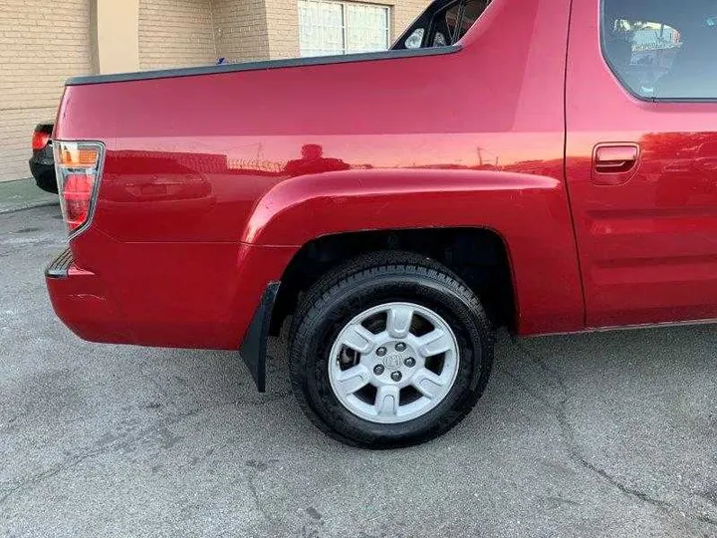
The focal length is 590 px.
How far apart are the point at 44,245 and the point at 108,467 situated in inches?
155

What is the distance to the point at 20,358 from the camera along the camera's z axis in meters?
3.39

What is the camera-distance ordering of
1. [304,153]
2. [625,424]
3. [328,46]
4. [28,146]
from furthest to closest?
[328,46] > [28,146] > [625,424] > [304,153]

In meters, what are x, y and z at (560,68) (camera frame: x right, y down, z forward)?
(0.74, -0.73, 2.15)

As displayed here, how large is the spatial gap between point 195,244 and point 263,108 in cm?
55

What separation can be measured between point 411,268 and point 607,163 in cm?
82

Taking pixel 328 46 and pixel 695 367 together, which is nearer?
pixel 695 367

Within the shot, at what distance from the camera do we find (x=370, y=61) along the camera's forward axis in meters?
2.11

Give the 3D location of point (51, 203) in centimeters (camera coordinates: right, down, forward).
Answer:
(-389, -83, 747)

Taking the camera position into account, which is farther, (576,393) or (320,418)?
(576,393)

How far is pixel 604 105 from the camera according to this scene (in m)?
2.16

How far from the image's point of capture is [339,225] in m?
2.13

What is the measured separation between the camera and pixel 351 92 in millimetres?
2102

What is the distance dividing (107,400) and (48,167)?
417 centimetres

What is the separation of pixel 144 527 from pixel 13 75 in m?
8.06

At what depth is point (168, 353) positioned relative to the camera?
3.38 m

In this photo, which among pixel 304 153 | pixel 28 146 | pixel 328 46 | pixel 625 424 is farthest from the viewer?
pixel 328 46

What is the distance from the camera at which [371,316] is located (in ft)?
7.69

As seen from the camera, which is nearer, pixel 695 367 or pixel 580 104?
pixel 580 104

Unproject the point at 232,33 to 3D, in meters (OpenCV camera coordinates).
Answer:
(-2.03, -3.79, 9.50)

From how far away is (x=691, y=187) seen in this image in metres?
2.24

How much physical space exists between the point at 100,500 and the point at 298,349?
94 cm

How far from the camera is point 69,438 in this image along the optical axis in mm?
2621
